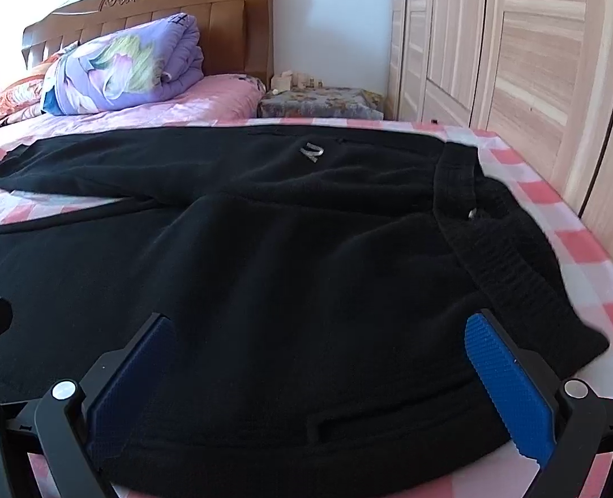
Tell me the distance from the viewpoint to the surface at (384, 493). Roughly is fine.
145 mm

Distance of the small covered nightstand from the lens? Roughly is fine.
1465 mm

Report the depth value at the surface at (309, 13). Roughly is fine.
1499 mm

